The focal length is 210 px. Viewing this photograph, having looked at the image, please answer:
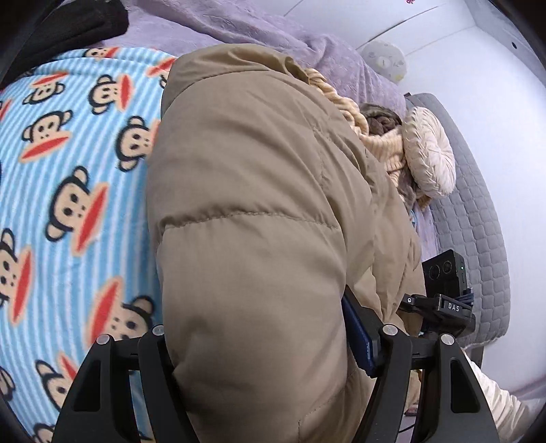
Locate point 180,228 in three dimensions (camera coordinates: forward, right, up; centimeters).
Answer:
(7.2, -3.5, 0.2)

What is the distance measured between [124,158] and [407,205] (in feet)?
2.37

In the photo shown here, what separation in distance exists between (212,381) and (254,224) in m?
0.06

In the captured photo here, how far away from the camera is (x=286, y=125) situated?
8.8 cm

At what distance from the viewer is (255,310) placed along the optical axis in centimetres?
6.2

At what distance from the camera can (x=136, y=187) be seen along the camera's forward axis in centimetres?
19.1

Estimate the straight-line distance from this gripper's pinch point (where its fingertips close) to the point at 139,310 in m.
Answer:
0.14

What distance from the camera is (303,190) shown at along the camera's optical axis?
8.2cm

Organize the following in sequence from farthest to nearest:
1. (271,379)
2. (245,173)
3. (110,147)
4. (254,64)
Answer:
(110,147) → (254,64) → (245,173) → (271,379)

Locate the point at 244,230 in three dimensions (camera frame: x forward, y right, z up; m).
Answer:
(0.072, -0.011, 0.001)

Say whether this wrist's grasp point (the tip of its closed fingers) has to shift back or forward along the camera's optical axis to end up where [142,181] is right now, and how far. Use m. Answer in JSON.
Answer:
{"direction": "forward", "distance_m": 0.067}

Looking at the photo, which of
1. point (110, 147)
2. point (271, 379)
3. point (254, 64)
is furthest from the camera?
point (110, 147)

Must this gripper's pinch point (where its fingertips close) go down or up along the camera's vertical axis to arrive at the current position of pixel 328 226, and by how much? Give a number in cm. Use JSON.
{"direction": "up", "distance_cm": 3.8}

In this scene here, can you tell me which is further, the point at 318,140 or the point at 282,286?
the point at 318,140

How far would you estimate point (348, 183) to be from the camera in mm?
97

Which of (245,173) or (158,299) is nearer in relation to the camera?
(245,173)

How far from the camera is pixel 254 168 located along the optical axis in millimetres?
79

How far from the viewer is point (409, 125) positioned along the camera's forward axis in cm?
54.7

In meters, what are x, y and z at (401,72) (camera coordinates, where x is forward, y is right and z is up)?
(1.193, 1.116, 1.417)

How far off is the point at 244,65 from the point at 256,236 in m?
0.11

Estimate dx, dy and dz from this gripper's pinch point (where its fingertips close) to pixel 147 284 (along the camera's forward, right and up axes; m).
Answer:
(0.044, -0.124, -0.016)

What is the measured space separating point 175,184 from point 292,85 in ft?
0.30

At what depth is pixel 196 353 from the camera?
0.06 meters

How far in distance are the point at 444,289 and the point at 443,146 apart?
68.8 cm

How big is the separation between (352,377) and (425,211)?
3.173ft

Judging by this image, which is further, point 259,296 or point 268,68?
point 268,68

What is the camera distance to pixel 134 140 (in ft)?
0.64
